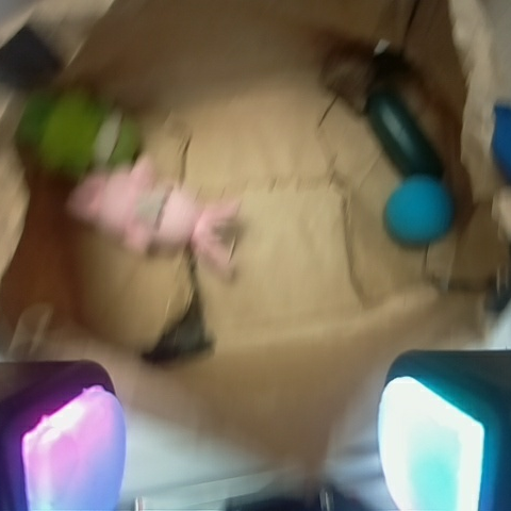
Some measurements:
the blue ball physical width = 0.039 metres.
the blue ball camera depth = 0.211 metres.
